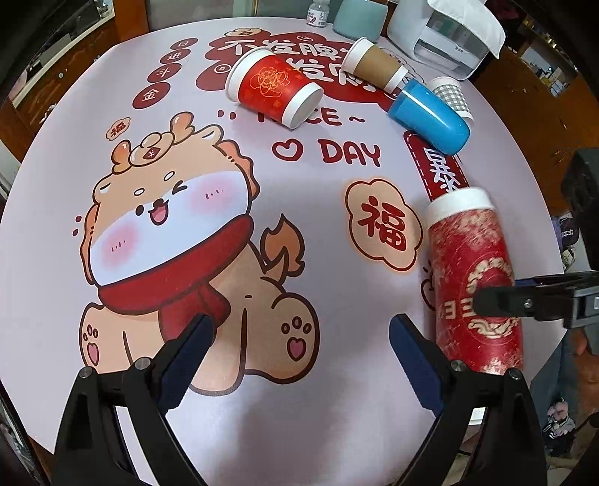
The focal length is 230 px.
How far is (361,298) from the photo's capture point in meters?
0.18

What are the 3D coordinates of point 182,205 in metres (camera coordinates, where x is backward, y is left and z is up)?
(-0.174, 0.097, 0.040)

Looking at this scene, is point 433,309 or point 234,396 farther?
point 433,309

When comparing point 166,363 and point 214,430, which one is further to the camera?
point 214,430

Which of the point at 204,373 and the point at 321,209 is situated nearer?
the point at 204,373

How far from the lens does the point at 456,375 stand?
6.0 cm

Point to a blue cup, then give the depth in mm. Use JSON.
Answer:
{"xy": [430, 117], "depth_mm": 210}

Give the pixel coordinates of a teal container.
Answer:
(356, 20)

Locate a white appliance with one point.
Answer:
(449, 40)

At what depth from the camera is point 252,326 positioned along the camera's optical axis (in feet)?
0.52

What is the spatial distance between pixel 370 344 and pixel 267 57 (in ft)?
0.90

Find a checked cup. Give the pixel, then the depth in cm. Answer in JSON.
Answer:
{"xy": [451, 95], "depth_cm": 23.4}

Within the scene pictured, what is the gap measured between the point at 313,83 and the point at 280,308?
19.9cm

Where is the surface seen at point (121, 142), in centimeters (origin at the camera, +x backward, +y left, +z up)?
(-18.1, 20.2, 12.7)

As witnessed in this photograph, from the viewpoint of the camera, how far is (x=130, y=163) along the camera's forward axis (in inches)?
6.95

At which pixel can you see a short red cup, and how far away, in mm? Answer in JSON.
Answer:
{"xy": [275, 89], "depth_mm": 168}

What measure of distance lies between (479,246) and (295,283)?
14.3 cm

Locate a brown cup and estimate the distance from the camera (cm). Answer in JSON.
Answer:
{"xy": [374, 67], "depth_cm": 23.4}

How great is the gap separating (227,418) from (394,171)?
0.28 metres

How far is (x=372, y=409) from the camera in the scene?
0.493 feet

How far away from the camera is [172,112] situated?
20.2cm

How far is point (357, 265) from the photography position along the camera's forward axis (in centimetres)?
18.4

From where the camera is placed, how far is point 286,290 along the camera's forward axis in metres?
0.17
